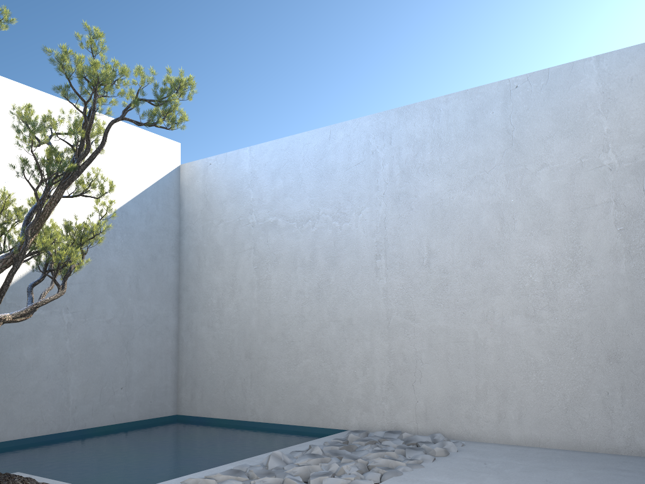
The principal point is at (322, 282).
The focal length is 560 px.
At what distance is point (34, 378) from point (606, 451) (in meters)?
4.46

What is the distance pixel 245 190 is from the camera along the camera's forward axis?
18.6 feet

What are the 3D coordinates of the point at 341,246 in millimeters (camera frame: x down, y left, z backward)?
(-325, -172, -4990)

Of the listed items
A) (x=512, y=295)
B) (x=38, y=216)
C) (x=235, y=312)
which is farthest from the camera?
(x=235, y=312)

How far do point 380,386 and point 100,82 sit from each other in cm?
306

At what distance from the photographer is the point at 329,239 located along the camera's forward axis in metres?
5.07

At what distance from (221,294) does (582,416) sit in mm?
3515

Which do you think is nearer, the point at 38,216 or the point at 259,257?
the point at 38,216

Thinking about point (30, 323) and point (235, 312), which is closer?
point (30, 323)

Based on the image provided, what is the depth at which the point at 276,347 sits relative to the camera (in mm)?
5309

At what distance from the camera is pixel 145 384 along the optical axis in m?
5.65

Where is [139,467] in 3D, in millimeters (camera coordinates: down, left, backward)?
(1228, 1216, -3703)

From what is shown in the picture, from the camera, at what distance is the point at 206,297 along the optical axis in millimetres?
5865

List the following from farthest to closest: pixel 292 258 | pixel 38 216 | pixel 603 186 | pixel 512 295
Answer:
pixel 292 258, pixel 512 295, pixel 603 186, pixel 38 216

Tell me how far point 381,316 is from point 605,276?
1.73 metres

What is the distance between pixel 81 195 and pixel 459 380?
296 centimetres

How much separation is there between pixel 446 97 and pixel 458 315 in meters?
1.78

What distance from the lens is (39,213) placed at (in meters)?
2.97

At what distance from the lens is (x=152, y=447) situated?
4408mm

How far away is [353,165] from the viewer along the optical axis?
499 centimetres

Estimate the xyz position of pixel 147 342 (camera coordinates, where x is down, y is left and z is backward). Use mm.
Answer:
(616, 1799, -5712)

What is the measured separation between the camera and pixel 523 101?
4198 mm

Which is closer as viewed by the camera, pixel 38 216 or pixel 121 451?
pixel 38 216
